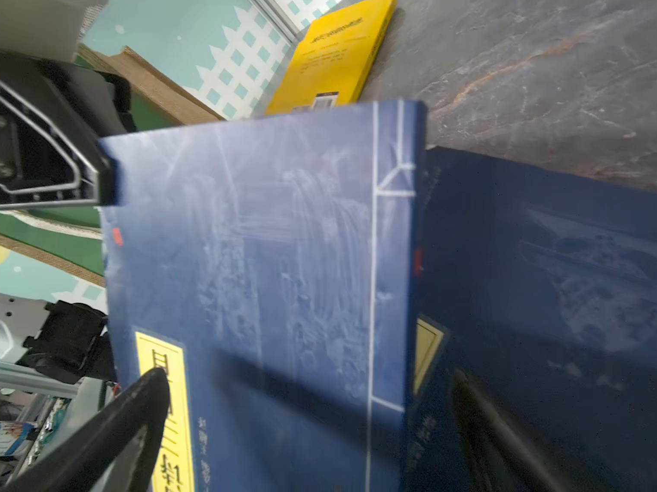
Question: How much more must the gripper move forward for its fingers to be level with the yellow book at (336,52) in cm? Tell me briefly.
Answer: Roughly 38.2 centimeters ahead of the tips.

Question: how far to strafe and how far to raise or lower to aim at the yellow book at (336,52)
Use cm. Answer in a sentence.
Answer: Move 3.1 centimeters to the right and 10.9 centimeters up to align with the yellow book at (336,52).

